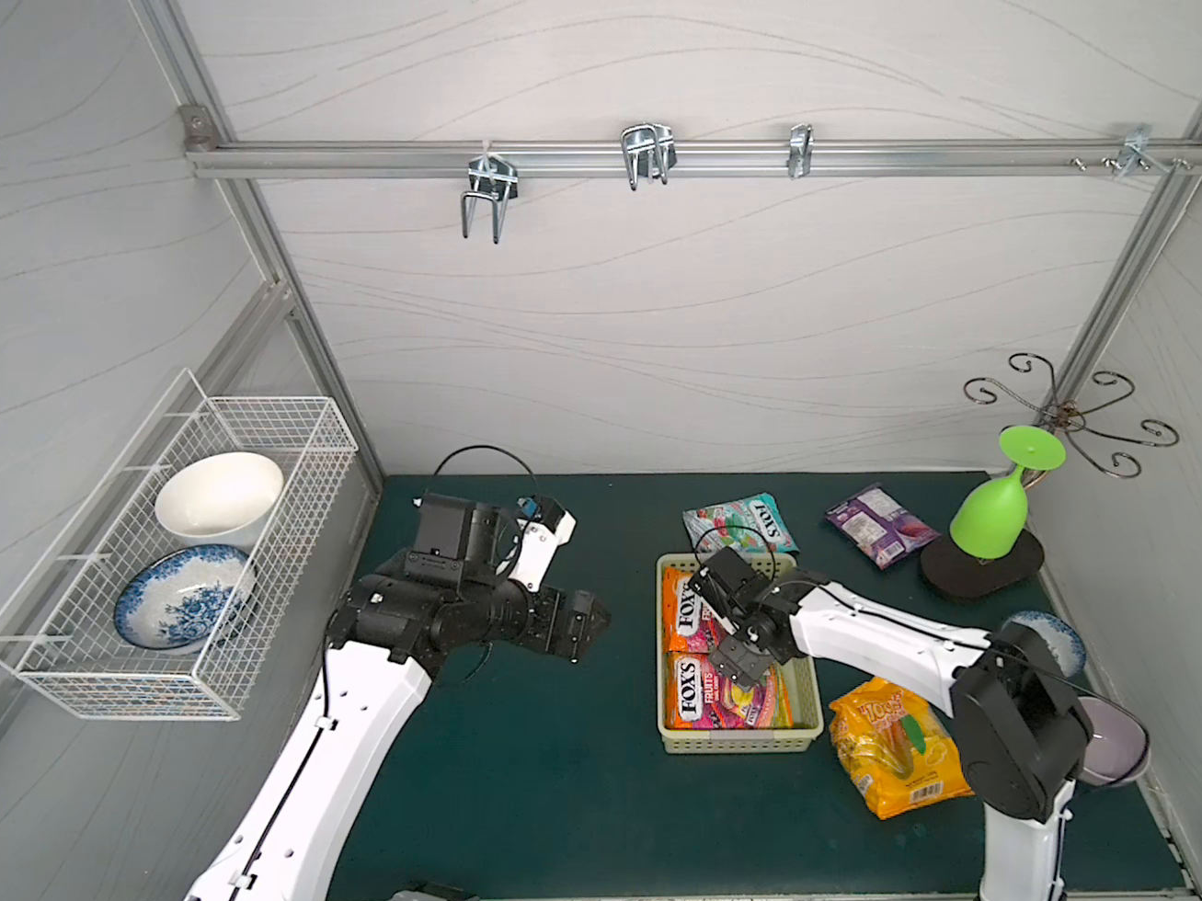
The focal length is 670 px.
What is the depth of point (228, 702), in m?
0.586
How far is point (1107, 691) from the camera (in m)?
1.029
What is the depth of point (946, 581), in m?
1.091
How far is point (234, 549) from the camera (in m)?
0.661
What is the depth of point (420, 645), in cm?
48.5
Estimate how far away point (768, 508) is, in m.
1.195
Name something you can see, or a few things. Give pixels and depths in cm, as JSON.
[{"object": "black metal cup stand", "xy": [1032, 382], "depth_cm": 92.2}, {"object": "metal single hook", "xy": [799, 151], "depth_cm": 80.7}, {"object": "aluminium top rail", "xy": [206, 156], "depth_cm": 78.5}, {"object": "blue floral plate", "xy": [179, 599], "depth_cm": 66.1}, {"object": "green plastic wine glass", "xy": [990, 522], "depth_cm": 87.3}, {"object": "white bowl", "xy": [219, 496], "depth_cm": 77.7}]
